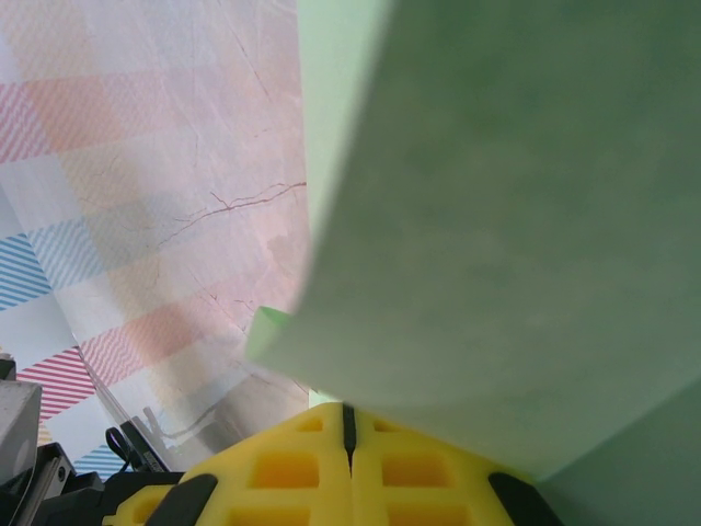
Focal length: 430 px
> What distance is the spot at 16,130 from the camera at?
27.6 centimeters.
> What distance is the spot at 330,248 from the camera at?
7.6 centimeters.
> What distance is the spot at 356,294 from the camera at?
7.5 centimeters.
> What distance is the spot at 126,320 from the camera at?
25.0 centimeters.
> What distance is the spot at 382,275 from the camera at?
6.7 centimeters.
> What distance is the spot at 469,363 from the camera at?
6.1 centimeters.
